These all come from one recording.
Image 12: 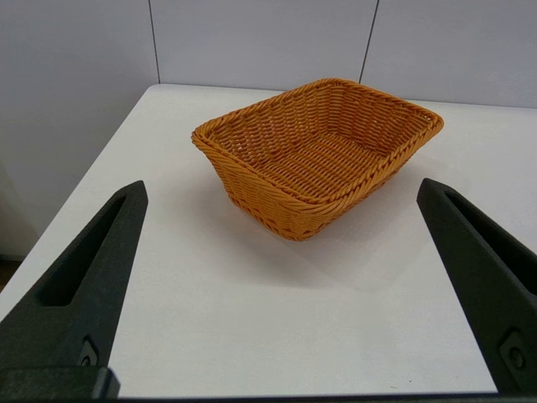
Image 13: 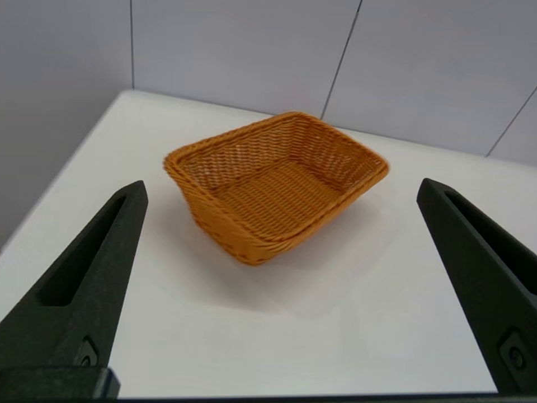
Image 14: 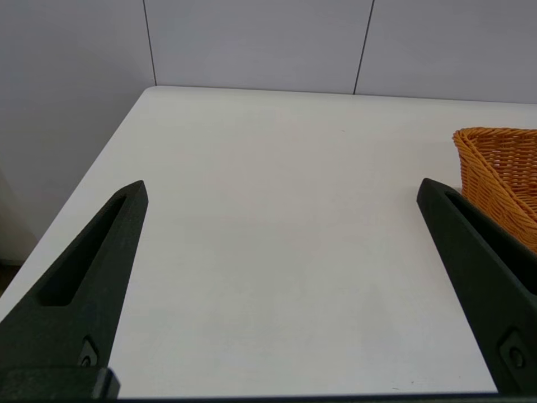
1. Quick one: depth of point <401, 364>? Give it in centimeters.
30.0 centimeters.
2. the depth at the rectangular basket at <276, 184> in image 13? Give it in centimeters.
57.8 centimeters.
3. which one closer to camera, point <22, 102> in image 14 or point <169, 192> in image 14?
Point <169, 192> in image 14.
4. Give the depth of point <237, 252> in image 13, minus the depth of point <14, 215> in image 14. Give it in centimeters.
-49.3 centimeters.
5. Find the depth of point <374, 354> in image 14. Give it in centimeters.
30.5 centimeters.
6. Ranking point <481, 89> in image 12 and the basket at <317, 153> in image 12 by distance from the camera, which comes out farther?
Point <481, 89> in image 12.
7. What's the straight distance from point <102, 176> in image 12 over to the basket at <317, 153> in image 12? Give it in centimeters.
29.9 centimeters.
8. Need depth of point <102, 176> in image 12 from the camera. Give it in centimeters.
45.6 centimeters.
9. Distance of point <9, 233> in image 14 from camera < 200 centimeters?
Yes.
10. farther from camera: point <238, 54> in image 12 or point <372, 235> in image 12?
Point <238, 54> in image 12.
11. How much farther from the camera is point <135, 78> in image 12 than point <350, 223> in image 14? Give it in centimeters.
26.4 centimeters.
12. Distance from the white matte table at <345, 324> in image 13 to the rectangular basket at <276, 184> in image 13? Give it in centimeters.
24.6 centimeters.
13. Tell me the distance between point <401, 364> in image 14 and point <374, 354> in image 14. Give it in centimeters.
2.2 centimeters.
